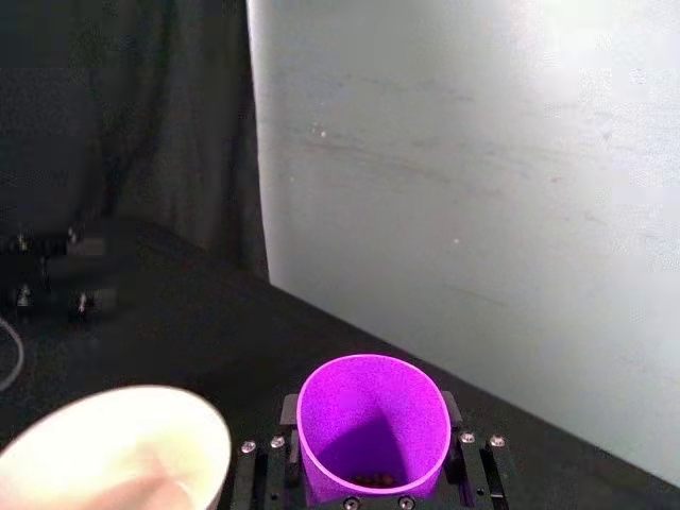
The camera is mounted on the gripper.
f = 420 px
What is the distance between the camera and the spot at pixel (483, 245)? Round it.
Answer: I'd estimate 0.71 meters.
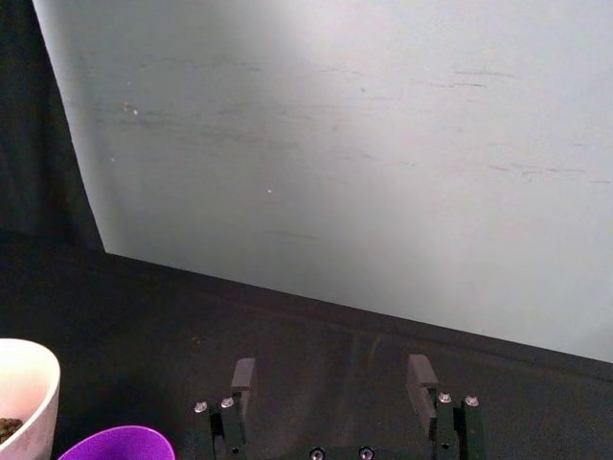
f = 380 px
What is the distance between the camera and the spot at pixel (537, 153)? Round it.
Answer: I'd estimate 0.60 meters.
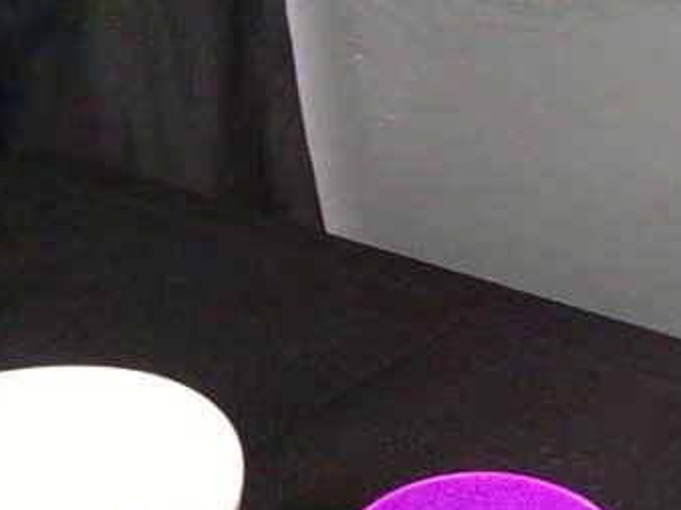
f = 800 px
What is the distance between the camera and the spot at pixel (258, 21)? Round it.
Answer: I'd estimate 0.84 meters.
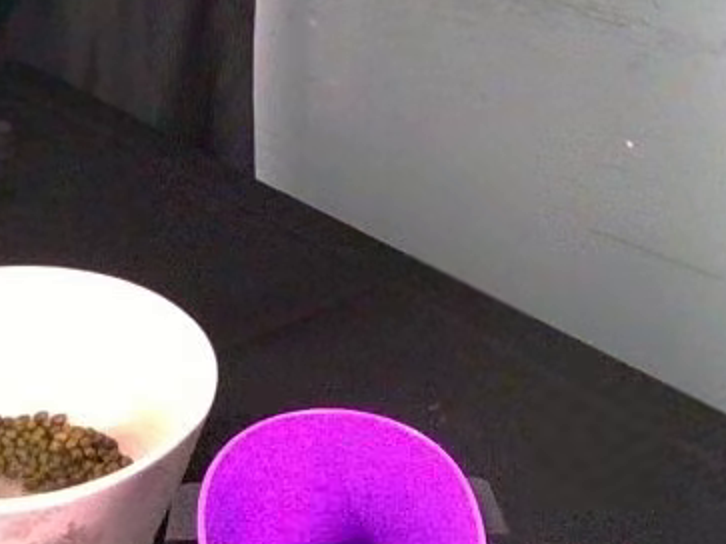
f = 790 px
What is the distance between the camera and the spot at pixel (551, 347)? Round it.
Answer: I'd estimate 0.46 meters.
